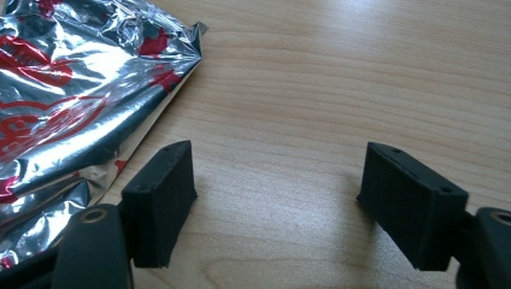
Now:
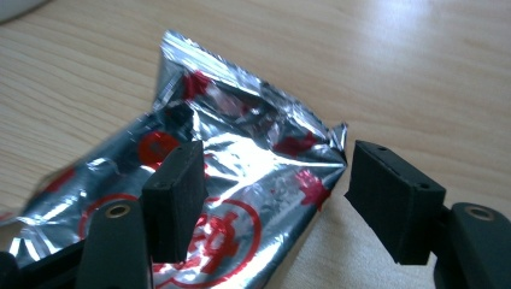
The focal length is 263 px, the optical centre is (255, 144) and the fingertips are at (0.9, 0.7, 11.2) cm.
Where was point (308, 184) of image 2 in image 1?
[161, 73]
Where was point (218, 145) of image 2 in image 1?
[84, 52]
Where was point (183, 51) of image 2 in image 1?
out of view
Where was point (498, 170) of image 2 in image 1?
[348, 57]
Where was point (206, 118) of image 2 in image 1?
[71, 29]
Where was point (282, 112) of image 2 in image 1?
[141, 16]
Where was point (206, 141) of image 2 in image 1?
[72, 50]
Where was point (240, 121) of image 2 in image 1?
[104, 29]
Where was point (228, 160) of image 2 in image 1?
[93, 66]
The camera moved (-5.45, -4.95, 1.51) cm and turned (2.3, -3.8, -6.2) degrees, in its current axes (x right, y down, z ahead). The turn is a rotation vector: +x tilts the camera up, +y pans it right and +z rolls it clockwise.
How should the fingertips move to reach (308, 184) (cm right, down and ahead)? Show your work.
Same point in image 1: (161, 73)
Lens distortion: small
Corrected for the turn = (161, 73) rotated by (-2.3, 3.8, 6.2) degrees = (188, 77)
Shift in x = 188 - 308 = -120 px
Pixels from centre = 188 - 255 = -67 px
Depth = (focal length · move right - pixels from centre · move ahead) / shift = (263 · (-5.45) - (-67) · 1.51) / (-120) = (-1433.35 - (-101.17)) / (-120) = -1332.18 / (-120) = 11.1 cm
Right of the camera = (x - centre x) · depth / focal length = (308 - 255) · 11.1 / 263 = 2.2 cm
Down from the camera = (y - centre y) · depth / focal length = (184 - 144) · 11.1 / 263 = 1.7 cm
Offset = (right, down, depth) - fingertips = (2.2, 1.7, 11.1) - (0.9, 0.7, 11.2) = (1.3, 1.0, -0.1) cm
Between the fingers? yes
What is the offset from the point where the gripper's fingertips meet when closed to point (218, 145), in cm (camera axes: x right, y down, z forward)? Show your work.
Same point in image 1: (84, 52)
Lens distortion: small
Corrected for the turn = (84, 52) rotated by (-2.3, 3.8, 6.2) degrees = (120, 51)
Shift in x = 120 - 218 = -98 px
Pixels from centre = 120 - 255 = -135 px
Depth = (focal length · move right - pixels from centre · move ahead) / shift = (263 · (-5.45) - (-135) · 1.51) / (-98) = (-1433.35 - (-203.85)) / (-98) = -1229.5 / (-98) = 12.5 cm
Right of the camera = (x - centre x) · depth / focal length = (218 - 255) · 12.5 / 263 = -1.8 cm
Down from the camera = (y - centre y) · depth / focal length = (145 - 144) · 12.5 / 263 = 0.0 cm
Offset = (right, down, depth) - fingertips = (-1.8, 0.0, 12.5) - (0.9, 0.7, 11.2) = (-2.7, -0.7, 1.3) cm
Between the fingers? maybe
